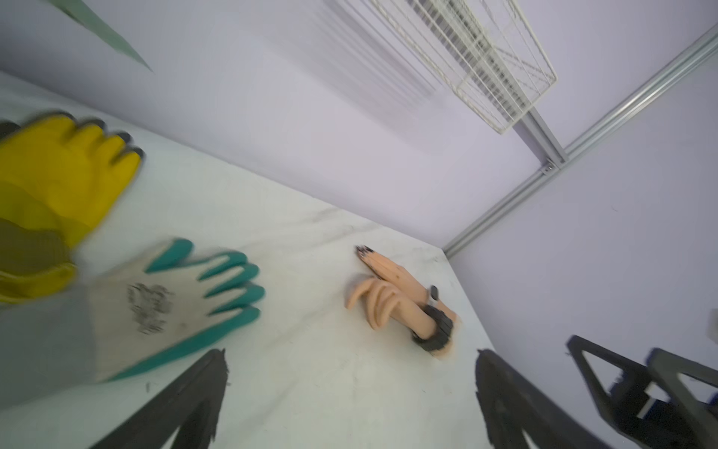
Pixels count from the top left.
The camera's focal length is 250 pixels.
Operator: my fingertips and the yellow glove at column 68, row 169: how far apart, in mm?
Robot: 355 mm
Operator: Is the teal glove at column 165, row 306 at a distance of less than 600 mm from the tips of the gripper fingers? Yes or no?
Robot: Yes
